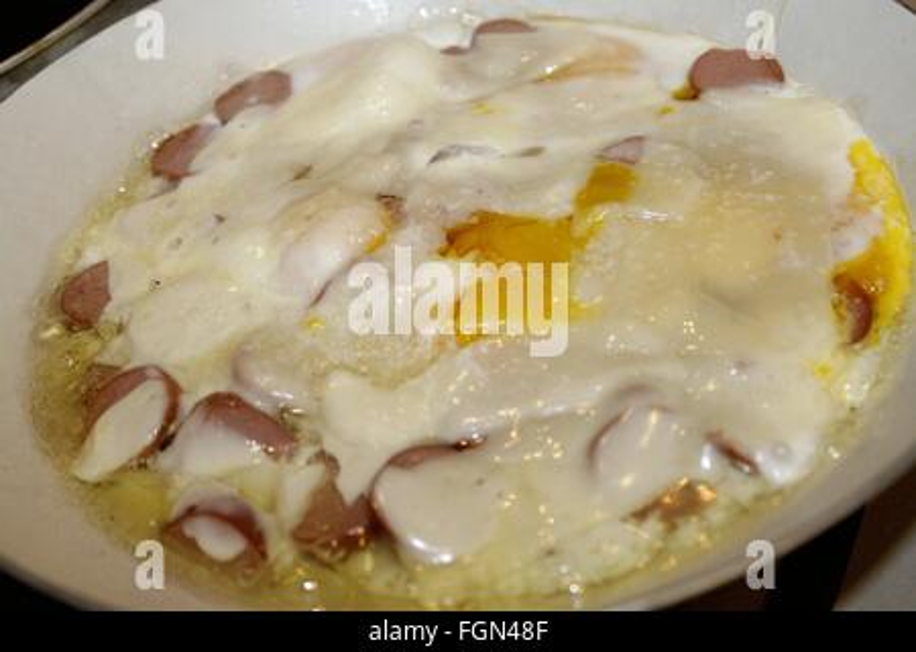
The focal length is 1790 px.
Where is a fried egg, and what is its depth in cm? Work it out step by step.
Location: (467, 416)
Endpoints: (82, 367), (906, 239)
Size in the image = sqrt((906 - 82)**2 + (367 - 239)**2) = 834 px
Real size ~ 17.8 cm
Distance = focal length * real size / size in the image = 1790 * 17.8 / 834 = 38.2 cm
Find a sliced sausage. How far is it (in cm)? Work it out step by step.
Location: (127, 420)
Endpoints: (80, 477), (165, 373)
Size in the image = sqrt((165 - 80)**2 + (477 - 373)**2) = 134 px
Real size ~ 2.8 cm
Distance = focal length * real size / size in the image = 1790 * 2.8 / 134 = 37.4 cm
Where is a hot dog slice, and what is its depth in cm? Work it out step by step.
Location: (224, 437)
Endpoints: (161, 455), (285, 428)
Size in the image = sqrt((285 - 161)**2 + (455 - 428)**2) = 127 px
Real size ~ 2.6 cm
Distance = focal length * real size / size in the image = 1790 * 2.6 / 127 = 36.6 cm
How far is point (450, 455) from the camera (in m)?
0.36
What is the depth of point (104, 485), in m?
0.37
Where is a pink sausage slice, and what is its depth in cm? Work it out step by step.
Location: (222, 516)
Endpoints: (178, 514), (263, 534)
Size in the image = sqrt((263 - 178)**2 + (534 - 514)**2) = 87 px
Real size ~ 1.7 cm
Distance = focal length * real size / size in the image = 1790 * 1.7 / 87 = 35.0 cm
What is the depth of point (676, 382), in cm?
35.9
